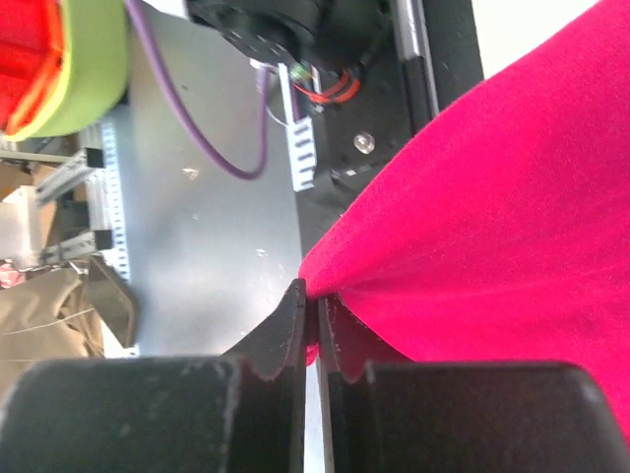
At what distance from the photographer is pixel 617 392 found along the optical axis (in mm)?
208

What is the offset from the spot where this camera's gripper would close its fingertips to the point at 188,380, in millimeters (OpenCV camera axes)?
(-9, -6, -117)

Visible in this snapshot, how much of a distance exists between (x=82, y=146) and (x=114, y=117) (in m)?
0.121

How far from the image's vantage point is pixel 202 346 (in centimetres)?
43.7

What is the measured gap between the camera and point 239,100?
0.374m

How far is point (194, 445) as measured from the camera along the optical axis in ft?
0.097

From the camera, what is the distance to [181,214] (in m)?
0.449

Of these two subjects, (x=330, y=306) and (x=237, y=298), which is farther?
(x=237, y=298)

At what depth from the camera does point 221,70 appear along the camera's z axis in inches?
15.29

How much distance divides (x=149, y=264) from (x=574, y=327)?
1.525 ft

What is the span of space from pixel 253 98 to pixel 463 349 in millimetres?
280

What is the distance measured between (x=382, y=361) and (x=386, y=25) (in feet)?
0.822

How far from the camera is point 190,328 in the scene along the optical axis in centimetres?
45.0

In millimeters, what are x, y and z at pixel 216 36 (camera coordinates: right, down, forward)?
(-100, -208, 392)

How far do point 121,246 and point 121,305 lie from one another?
0.277ft

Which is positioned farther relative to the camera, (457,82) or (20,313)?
(20,313)

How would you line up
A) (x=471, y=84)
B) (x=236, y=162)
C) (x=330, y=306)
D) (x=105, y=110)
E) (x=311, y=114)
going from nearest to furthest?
(x=330, y=306), (x=471, y=84), (x=311, y=114), (x=236, y=162), (x=105, y=110)

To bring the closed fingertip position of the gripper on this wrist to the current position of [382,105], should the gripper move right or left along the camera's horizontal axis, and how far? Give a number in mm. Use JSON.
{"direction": "right", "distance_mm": 49}

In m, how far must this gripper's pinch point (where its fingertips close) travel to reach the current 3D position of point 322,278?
0.022

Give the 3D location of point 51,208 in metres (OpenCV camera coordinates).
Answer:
(-0.470, -0.057, 0.686)

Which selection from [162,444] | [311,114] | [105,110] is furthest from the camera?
[105,110]

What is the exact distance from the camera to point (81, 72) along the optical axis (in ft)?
1.379

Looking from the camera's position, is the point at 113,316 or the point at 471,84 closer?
the point at 471,84

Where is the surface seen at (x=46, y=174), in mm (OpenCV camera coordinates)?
(-475, -116, 679)

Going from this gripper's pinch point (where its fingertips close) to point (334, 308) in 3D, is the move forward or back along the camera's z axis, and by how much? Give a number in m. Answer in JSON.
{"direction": "back", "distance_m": 0.039}

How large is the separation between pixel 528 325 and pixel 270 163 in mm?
241

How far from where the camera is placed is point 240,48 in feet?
0.704
